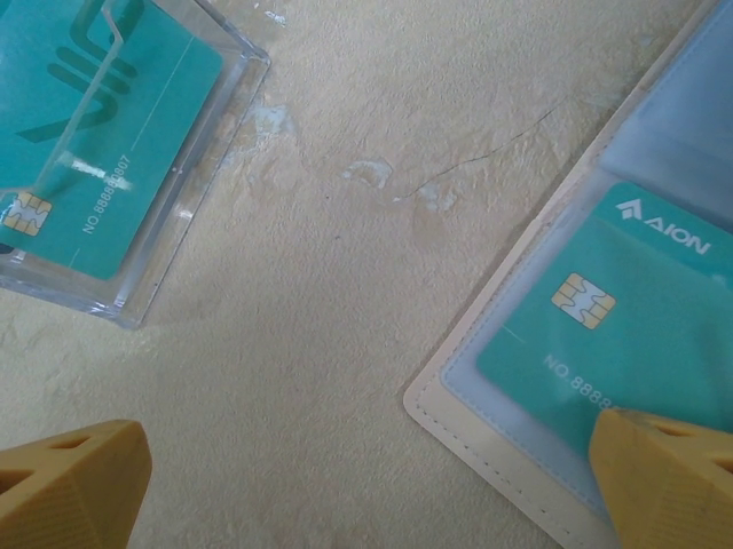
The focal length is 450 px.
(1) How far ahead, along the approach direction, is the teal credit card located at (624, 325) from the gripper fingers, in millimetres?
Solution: Around 15 mm forward.
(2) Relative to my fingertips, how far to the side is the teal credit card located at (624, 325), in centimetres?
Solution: My estimate is 5.8 cm to the right.
